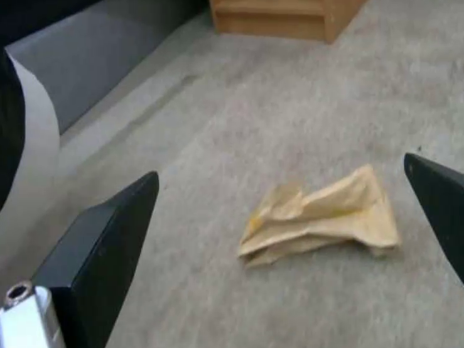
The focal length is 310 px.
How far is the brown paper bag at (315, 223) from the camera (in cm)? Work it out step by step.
True size ≈ 17.9 cm
Opposite edges: (241, 241), (390, 206)
Apparent size = sqrt((390 - 241)^2 + (241 - 206)^2) = 153 px
Depth = focal length * true size / apparent size = 310 * 17.9 / 153 = 36.3 cm
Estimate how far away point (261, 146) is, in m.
0.55
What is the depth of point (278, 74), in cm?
73.0
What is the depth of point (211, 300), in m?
0.37
